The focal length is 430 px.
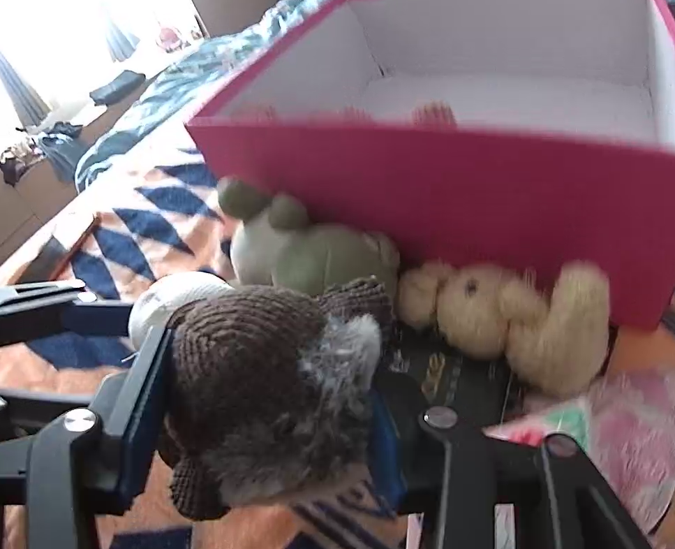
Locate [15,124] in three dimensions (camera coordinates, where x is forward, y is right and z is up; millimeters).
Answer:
(1705, -1689, 777)

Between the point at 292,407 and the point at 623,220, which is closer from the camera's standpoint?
the point at 292,407

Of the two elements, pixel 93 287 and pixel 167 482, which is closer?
pixel 167 482

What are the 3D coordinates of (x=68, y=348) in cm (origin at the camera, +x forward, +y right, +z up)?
(28.2, -20.4, -6.3)

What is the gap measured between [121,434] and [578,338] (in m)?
0.151

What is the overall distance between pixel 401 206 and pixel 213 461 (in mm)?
135

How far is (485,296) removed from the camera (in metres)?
0.168

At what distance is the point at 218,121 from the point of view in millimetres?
213

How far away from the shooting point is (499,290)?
0.166 metres

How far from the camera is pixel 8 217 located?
162.2 cm

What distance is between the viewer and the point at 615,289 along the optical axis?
15.6 centimetres

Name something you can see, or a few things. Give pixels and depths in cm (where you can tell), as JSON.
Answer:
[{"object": "beige teddy bear", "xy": [505, 309], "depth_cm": 16.0}, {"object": "floral tissue pack", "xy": [616, 434]}, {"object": "black book", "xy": [449, 385], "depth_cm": 17.1}, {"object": "brown knitted plush toy", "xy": [267, 385], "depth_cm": 9.8}]

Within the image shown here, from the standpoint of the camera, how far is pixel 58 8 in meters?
1.649

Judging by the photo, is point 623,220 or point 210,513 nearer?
point 210,513

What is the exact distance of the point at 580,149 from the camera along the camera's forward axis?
0.392 feet

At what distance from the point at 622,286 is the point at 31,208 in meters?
2.261

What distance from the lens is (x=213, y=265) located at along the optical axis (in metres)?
0.298

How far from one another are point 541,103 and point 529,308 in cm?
21.8
